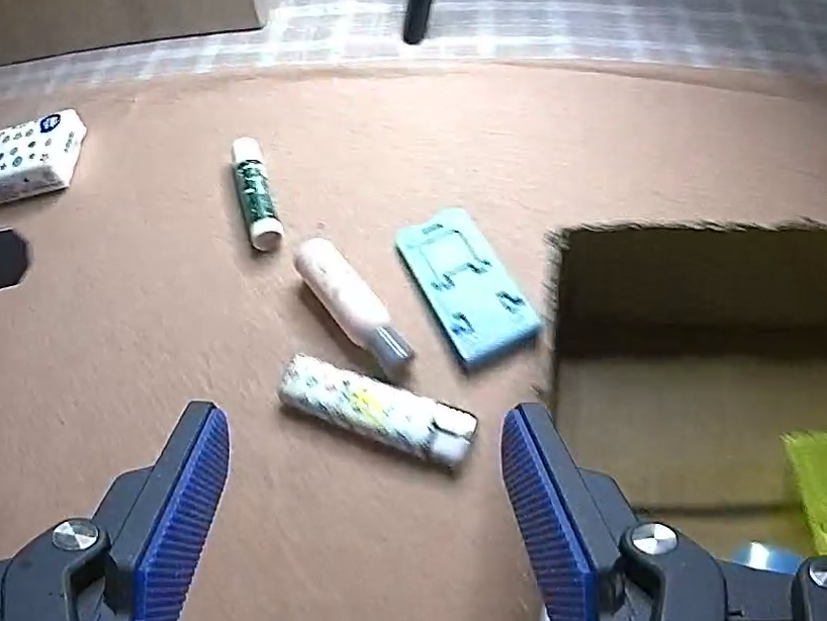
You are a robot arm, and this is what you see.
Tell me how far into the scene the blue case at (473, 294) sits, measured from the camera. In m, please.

about 0.266 m

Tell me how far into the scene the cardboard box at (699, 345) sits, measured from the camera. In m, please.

about 0.232 m

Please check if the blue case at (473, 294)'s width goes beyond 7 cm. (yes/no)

no

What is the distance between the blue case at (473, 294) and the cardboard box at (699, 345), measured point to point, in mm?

about 100 mm

